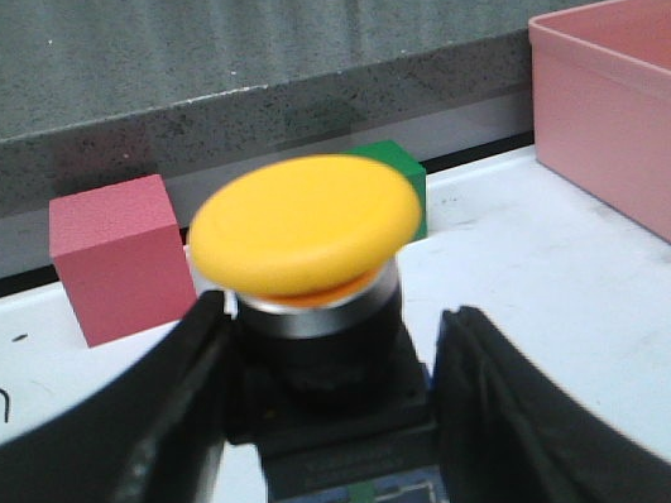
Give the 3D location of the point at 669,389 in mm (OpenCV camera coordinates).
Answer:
(144, 59, 273)

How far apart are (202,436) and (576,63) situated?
0.346 meters

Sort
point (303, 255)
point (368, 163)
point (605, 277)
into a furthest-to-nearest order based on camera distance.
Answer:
point (605, 277) → point (368, 163) → point (303, 255)

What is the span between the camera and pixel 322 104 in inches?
15.15

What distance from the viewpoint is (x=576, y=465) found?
7.1 centimetres

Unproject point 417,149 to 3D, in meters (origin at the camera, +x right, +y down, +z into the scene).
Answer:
(0.058, -0.072, 0.433)

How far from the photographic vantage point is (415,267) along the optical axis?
361mm

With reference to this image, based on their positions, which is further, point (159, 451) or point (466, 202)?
point (466, 202)

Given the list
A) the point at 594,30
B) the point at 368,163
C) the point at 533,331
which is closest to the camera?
the point at 368,163

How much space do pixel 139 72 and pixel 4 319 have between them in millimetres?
170

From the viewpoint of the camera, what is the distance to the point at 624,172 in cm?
36.1

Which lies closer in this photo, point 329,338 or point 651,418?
point 329,338

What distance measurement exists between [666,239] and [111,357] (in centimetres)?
30.8

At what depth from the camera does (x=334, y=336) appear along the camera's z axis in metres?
0.104

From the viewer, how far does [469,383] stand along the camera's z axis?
10.1 cm

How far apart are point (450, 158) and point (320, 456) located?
14.22 inches

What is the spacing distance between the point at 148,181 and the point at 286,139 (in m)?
0.089

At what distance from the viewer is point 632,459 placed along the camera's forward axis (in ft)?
0.239

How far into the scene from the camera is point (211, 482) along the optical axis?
0.109 metres

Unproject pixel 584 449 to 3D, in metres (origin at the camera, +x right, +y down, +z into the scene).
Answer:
(0.029, 0.023, 0.074)

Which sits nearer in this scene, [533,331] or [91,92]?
[533,331]

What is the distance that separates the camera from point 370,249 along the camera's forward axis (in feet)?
0.328

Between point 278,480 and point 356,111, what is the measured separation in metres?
0.313
